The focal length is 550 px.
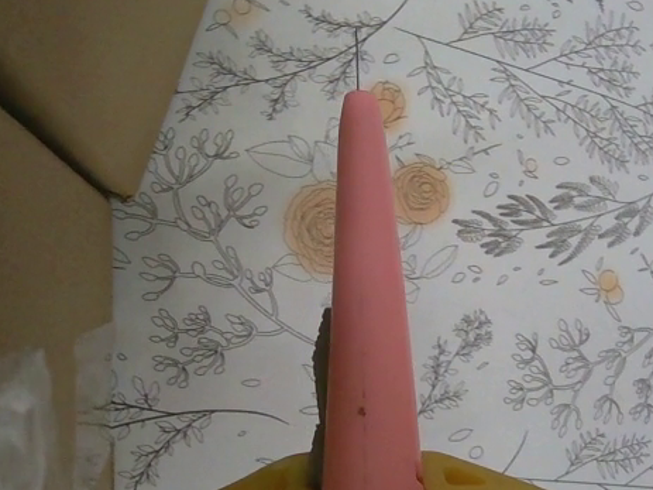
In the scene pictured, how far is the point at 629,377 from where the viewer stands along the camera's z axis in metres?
0.253

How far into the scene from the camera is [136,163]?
198mm

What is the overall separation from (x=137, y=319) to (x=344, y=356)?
5.78 inches

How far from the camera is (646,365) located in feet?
0.840

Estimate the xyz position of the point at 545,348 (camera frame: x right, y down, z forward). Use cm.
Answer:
(10.0, 4.7, 24.4)

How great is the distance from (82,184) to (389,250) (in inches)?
4.66

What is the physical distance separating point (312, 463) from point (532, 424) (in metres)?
0.189

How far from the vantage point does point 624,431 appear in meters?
0.251

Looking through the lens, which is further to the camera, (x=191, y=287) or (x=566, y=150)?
(x=566, y=150)

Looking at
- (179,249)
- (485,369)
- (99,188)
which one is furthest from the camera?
(485,369)

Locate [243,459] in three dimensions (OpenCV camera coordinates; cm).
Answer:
(-3.2, 8.3, 21.2)

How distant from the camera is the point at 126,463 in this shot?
0.203 metres

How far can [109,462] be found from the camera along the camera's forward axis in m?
0.201

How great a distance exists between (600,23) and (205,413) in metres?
0.251

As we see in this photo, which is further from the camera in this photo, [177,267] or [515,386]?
[515,386]

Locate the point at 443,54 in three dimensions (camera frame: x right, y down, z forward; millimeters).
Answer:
(51, -83, 241)

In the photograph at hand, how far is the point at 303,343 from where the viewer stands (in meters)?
0.220

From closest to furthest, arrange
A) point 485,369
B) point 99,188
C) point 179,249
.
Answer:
point 99,188 < point 179,249 < point 485,369

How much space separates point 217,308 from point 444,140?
11.9 cm

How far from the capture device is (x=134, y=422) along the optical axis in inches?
8.04

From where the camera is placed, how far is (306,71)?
227 millimetres

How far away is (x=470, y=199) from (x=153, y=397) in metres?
0.152

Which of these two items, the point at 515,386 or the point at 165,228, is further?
the point at 515,386
